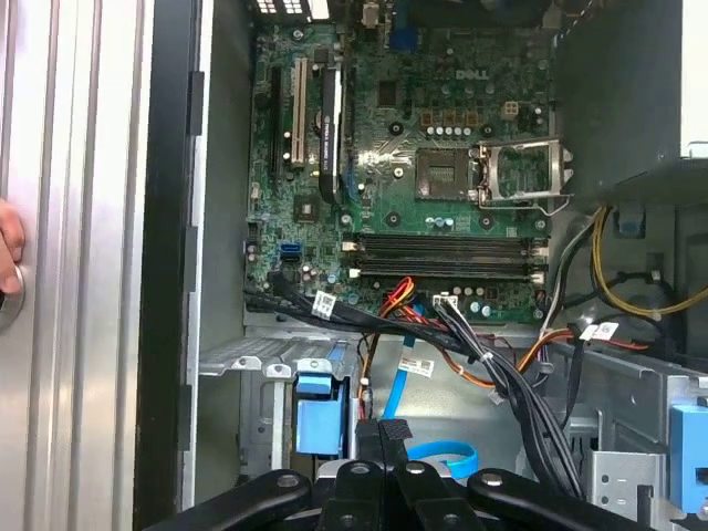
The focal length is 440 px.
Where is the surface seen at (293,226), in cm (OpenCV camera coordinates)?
(-4.7, -3.6, 36.3)

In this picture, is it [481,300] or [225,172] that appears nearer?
[225,172]

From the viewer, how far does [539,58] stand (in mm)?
359

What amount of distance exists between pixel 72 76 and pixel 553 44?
42.3cm

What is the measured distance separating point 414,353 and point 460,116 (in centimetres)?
19.6

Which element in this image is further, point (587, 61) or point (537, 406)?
point (587, 61)

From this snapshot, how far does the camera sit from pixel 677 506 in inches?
7.85

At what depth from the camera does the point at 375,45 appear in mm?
366

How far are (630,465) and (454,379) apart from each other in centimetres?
17.1

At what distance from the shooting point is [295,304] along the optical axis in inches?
11.82

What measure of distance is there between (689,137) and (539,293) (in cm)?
16.0

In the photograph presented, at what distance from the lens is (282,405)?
223mm

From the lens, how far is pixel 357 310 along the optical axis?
0.28 metres

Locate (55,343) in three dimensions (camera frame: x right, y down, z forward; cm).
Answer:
(-26.6, 6.6, 39.1)

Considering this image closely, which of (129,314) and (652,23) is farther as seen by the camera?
(129,314)

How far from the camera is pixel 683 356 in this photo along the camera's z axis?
0.33 m

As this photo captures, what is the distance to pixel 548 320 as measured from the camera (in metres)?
0.34

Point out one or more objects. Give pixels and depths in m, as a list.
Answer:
- motherboard [420,166]: 0.360 m
